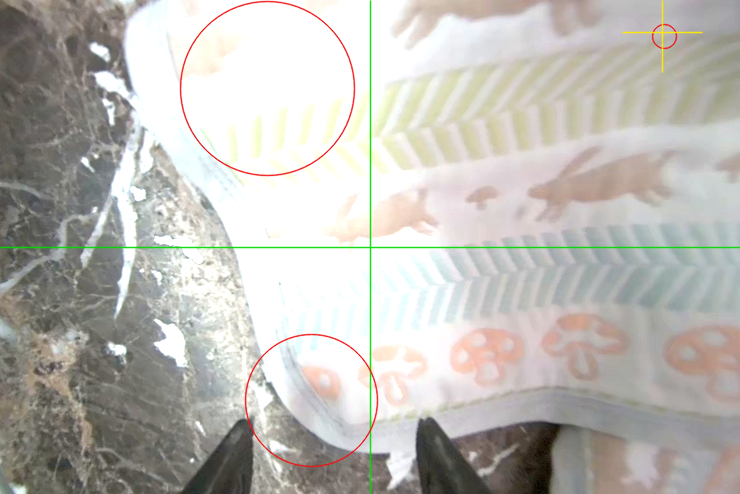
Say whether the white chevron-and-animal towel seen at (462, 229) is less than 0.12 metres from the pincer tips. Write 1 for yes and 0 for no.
1

